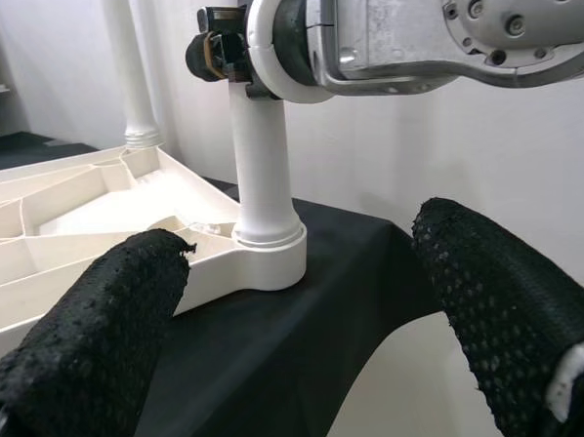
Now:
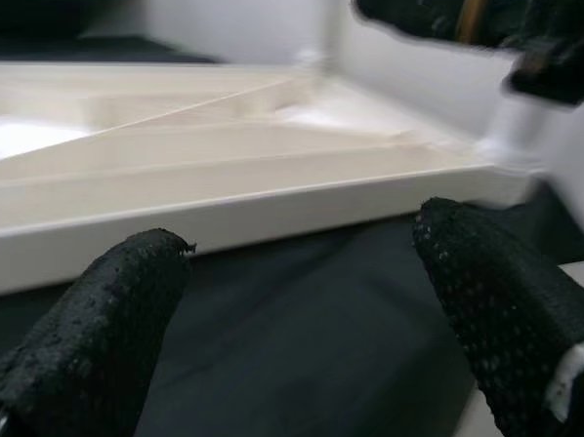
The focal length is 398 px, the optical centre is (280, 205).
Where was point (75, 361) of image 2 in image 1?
on the gripper
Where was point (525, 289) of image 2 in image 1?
on the gripper
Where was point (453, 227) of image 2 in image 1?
on the gripper
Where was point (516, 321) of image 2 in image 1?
on the gripper
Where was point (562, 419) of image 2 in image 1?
on the gripper
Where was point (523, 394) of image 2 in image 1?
on the gripper
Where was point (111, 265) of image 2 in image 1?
on the gripper
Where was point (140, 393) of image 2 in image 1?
on the gripper
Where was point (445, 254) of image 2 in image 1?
on the gripper
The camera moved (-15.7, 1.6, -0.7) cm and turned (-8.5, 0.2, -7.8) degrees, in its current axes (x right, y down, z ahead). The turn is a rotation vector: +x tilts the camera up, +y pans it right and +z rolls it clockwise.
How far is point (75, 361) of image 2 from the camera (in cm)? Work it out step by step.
Same point in image 1: it moves with the camera, so can't triangulate
Estimated depth ≈ 5.7 cm
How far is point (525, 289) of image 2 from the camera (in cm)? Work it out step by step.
Same point in image 1: it moves with the camera, so can't triangulate
Estimated depth ≈ 6.5 cm
